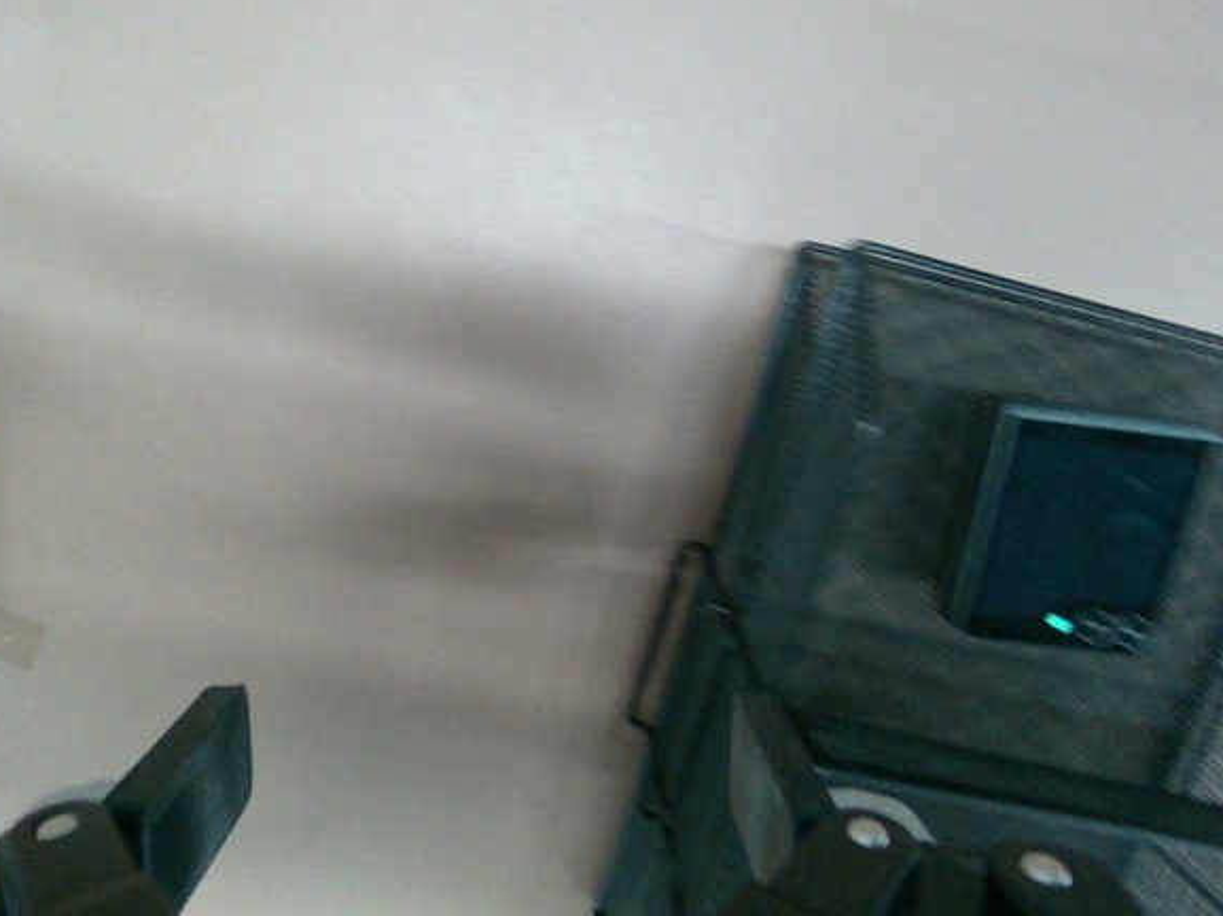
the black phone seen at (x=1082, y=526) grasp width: 0.072 meters.
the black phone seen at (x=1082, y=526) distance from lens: 0.274 meters.
